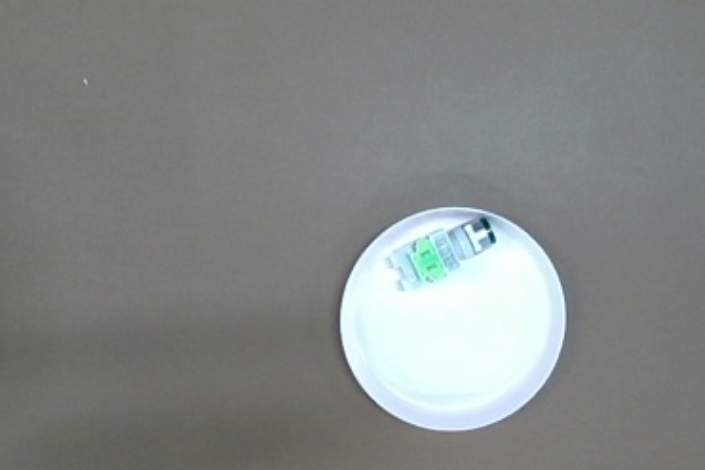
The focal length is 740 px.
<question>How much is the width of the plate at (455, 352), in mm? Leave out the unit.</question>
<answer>185</answer>
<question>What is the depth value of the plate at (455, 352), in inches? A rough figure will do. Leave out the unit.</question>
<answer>24</answer>
